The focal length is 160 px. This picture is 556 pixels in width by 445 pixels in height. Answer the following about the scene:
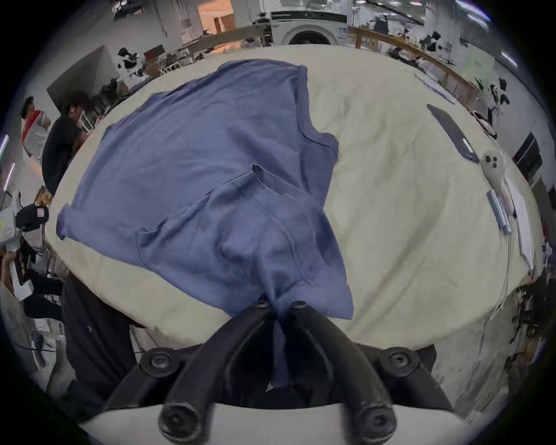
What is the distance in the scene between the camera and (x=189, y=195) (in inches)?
6.00

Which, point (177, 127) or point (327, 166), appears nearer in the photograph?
point (327, 166)

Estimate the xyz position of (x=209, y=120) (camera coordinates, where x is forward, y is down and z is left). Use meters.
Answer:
(0.206, -0.155, 0.104)

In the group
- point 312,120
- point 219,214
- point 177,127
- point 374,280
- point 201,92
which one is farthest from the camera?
point 201,92

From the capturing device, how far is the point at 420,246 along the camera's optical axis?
0.367ft

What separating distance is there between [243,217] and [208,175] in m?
0.069

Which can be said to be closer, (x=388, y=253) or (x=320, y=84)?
(x=388, y=253)

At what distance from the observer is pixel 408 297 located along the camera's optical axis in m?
0.098

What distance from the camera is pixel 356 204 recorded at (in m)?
0.134

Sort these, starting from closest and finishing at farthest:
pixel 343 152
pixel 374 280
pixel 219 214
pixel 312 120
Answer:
pixel 374 280 → pixel 219 214 → pixel 343 152 → pixel 312 120

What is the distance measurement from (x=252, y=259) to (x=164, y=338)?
0.430 ft

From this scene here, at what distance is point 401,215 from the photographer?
126 millimetres

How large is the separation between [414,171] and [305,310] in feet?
0.626

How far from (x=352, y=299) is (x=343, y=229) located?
0.056m

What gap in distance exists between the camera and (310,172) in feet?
0.501

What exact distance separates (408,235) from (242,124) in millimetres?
228

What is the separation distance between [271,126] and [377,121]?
153mm

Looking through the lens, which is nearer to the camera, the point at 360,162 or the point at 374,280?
the point at 374,280

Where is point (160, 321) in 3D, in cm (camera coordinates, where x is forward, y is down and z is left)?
(11.4, 9.6, 11.4)

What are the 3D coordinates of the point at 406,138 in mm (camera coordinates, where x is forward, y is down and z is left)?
(164, -118, -179)

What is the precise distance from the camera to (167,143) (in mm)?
198

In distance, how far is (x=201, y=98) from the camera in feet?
0.834

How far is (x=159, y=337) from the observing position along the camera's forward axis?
11.2 cm
